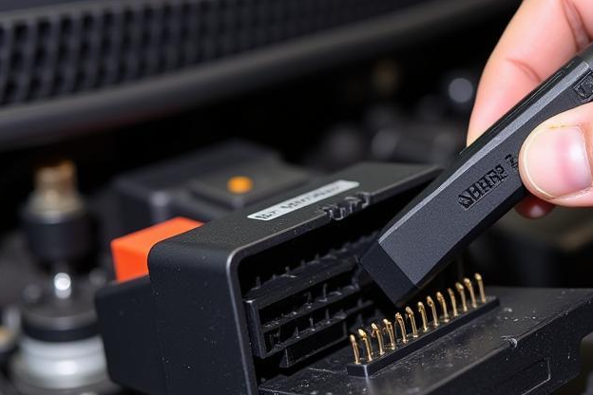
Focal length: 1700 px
**Question:** How far does the camera sit from the black diagnostic tool? Give it in mm. A rough figure will do. Format: JSON
**Answer:** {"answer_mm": 448}

**Question:** Give me the depth of the engine component at column 330, row 330. Give it in mm. A rough figure will do. Format: JSON
**Answer:** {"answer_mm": 434}

**Question:** For this image, is pixel column 466, row 186 less than 200 mm away from the camera? Format: JSON
**Answer:** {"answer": false}

